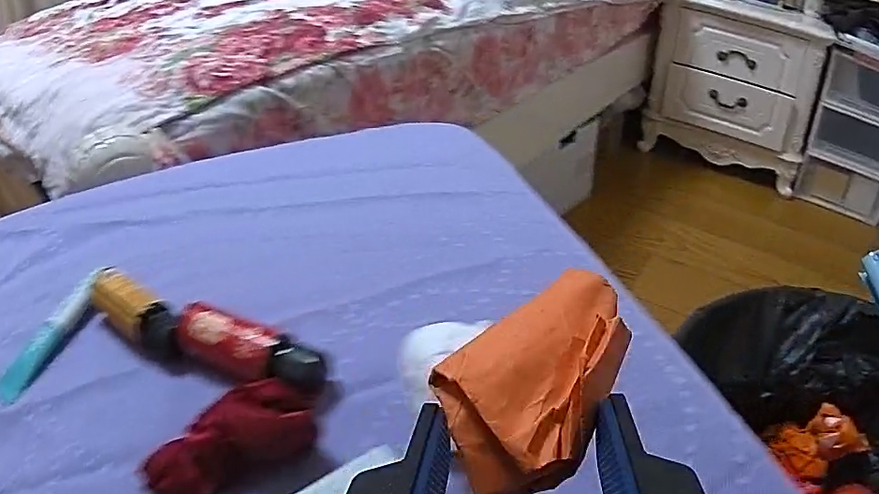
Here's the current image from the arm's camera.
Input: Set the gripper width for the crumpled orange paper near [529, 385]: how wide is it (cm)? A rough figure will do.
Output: 3
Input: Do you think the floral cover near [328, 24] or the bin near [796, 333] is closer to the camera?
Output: bin
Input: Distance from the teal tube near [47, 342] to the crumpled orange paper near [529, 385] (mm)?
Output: 258
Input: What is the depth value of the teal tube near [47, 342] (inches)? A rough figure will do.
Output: 8
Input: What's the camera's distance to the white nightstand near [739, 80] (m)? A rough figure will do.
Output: 1.59
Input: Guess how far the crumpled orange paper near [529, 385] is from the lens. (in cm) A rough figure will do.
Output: 11
